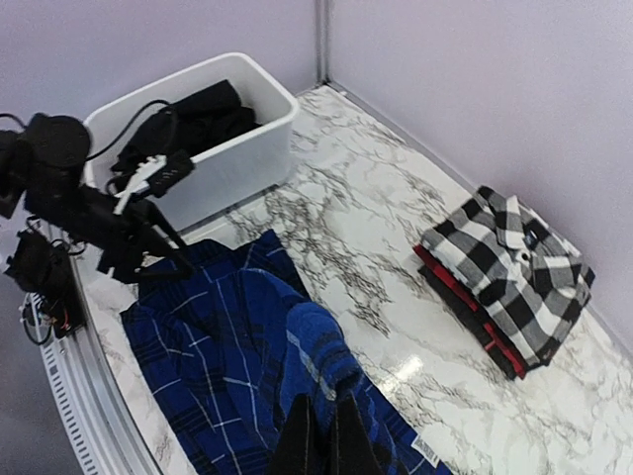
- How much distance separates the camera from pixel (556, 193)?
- Roughly 18.2 in.
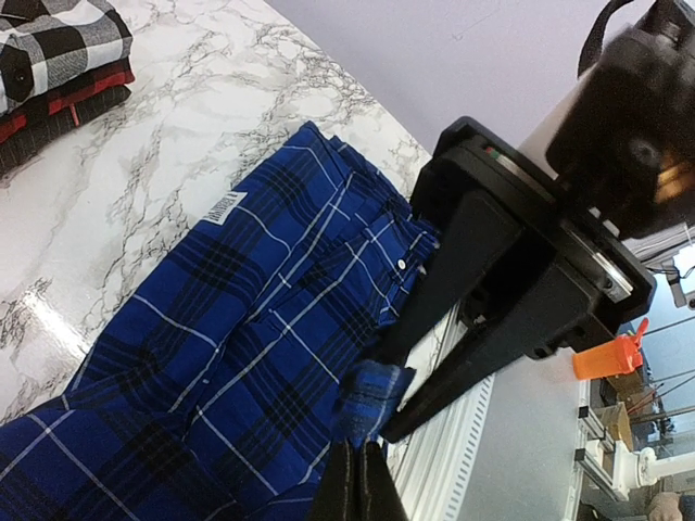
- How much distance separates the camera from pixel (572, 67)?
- Roughly 18.1 in.
